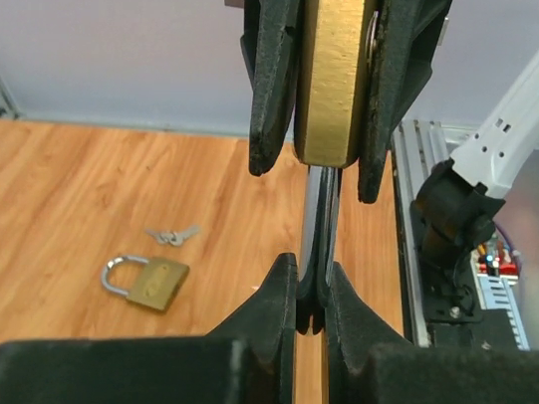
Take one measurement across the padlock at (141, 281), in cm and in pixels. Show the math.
Physical span ≈ 5.6 cm
Edges: (135, 302), (149, 259)
Apparent span = √((149 - 135)² + (302 - 259)²) = 45 px
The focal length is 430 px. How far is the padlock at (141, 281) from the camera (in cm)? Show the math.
Depth = focal length × physical span / apparent span = 430 × 5.6 / 45 = 53.5 cm
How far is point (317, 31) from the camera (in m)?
0.084
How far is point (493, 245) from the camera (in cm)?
59.5
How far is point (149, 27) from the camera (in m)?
0.688
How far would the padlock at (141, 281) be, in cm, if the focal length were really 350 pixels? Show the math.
Depth = focal length × physical span / apparent span = 350 × 5.6 / 45 = 43.6 cm
